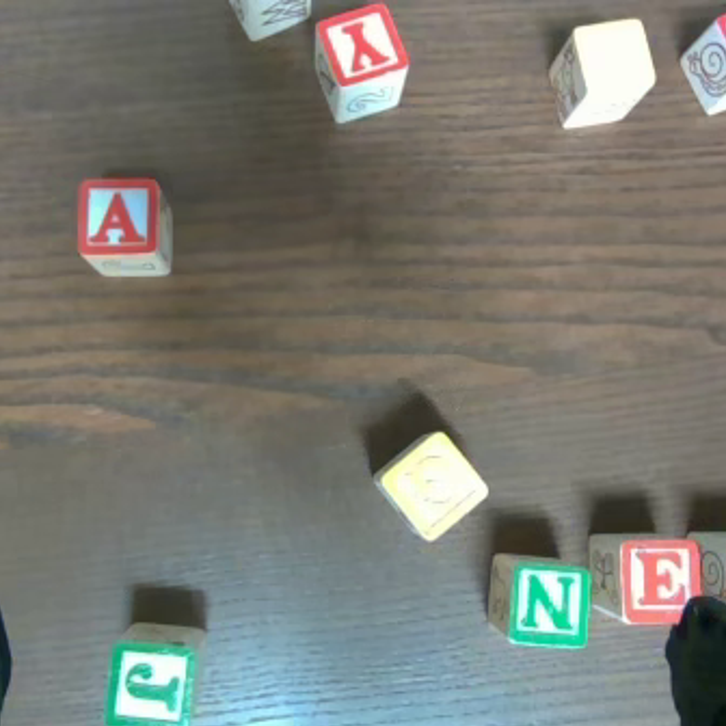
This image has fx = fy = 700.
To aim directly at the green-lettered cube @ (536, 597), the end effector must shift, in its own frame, down.
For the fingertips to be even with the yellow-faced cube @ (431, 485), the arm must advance 148 mm.
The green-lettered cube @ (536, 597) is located 184 mm from the end effector's fingertips.
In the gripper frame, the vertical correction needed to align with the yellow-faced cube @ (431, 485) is 74 mm down.
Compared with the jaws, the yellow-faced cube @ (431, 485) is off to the right.
